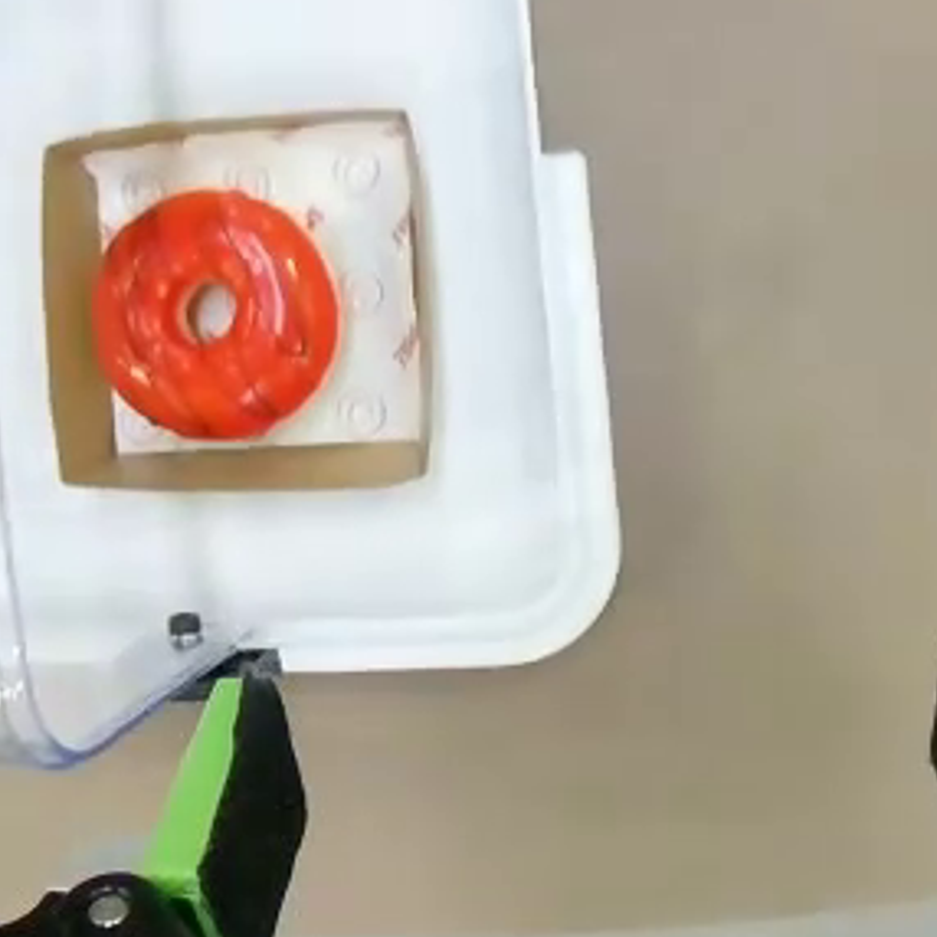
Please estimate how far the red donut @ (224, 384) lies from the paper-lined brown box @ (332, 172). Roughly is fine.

~89mm

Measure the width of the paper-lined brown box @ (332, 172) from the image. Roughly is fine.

~143mm

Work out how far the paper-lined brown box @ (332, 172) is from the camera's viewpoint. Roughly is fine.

~434mm

